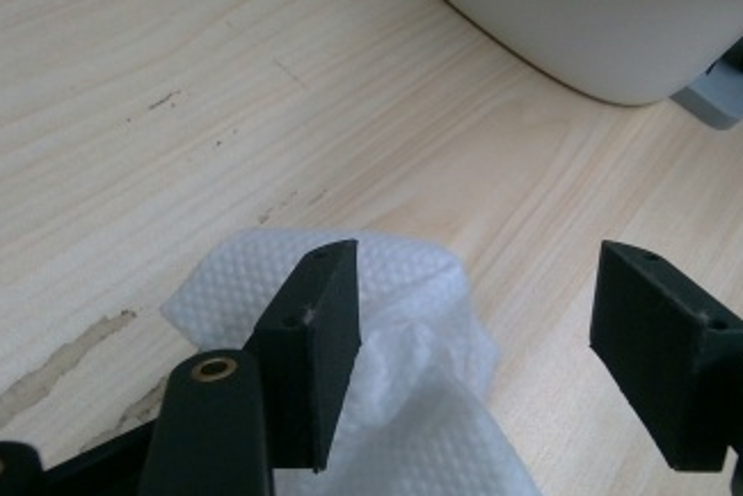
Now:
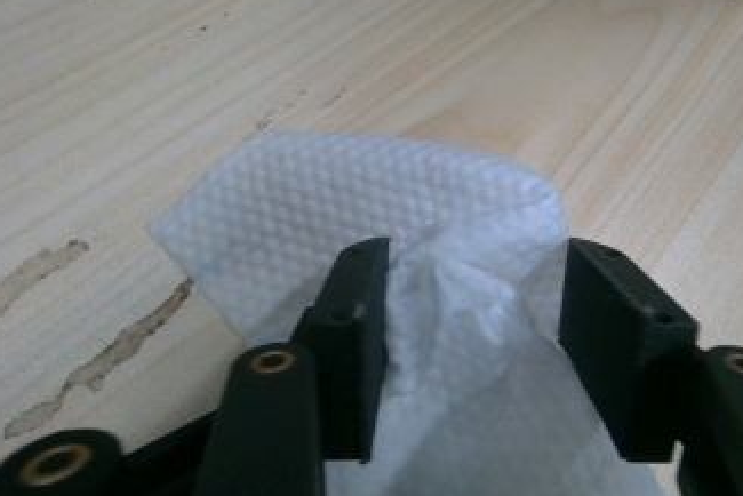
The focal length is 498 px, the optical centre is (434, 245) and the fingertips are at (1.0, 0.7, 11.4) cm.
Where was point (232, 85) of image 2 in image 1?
[240, 188]
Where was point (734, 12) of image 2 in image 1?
[626, 122]
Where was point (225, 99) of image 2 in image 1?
[235, 199]
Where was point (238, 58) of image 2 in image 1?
[245, 166]
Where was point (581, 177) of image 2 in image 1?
[503, 255]
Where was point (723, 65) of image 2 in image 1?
[615, 164]
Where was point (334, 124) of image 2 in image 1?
[318, 218]
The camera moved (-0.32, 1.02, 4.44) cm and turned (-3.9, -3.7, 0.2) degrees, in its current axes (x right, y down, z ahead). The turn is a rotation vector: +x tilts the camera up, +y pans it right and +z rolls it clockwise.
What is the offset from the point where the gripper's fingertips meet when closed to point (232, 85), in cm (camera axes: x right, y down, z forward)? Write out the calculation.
In image 1: (240, 188)
Lens distortion: small
Corrected for the turn = (240, 188) rotated by (3.9, 3.7, -0.2) degrees = (274, 156)
Parallax in y = 156 - 85 = 71 px
Pixels from centre = 156 - 245 = -89 px
Depth = (focal length · move down - pixels from centre · move ahead) / parallax = (498 · 1.02 - (-89) · 4.44) / 71 = (507.96 - (-395.16)) / 71 = 903.12 / 71 = 12.7 cm
Right of the camera = (x - centre x) · depth / focal length = (232 - 434) · 12.7 / 498 = -5.2 cm
Down from the camera = (y - centre y) · depth / focal length = (85 - 245) · 12.7 / 498 = -4.1 cm
Offset = (right, down, depth) - fingertips = (-5.2, -4.1, 12.7) - (1.0, 0.7, 11.4) = (-6.2, -4.8, 1.3) cm
Would the fingertips close on that exact spot? no
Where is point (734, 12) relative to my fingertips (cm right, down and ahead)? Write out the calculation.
In image 1: (626, 122)
Lens distortion: small
Corrected for the turn = (626, 122) rotated by (3.9, 3.7, -0.2) degrees = (668, 81)
Parallax in y = 81 - 12 = 69 px
Pixels from centre = 81 - 245 = -164 px
Depth = (focal length · move down - pixels from centre · move ahead) / parallax = (498 · 1.02 - (-164) · 4.44) / 69 = (507.96 - (-728.16)) / 69 = 1236.12 / 69 = 17.9 cm
Right of the camera ≈ 10.9 cm
Down from the camera ≈ -8.5 cm
Offset = (right, down, depth) - fingertips = (10.9, -8.5, 17.9) - (1.0, 0.7, 11.4) = (9.9, -9.2, 6.5) cm
Would the fingertips close on that exact spot? no
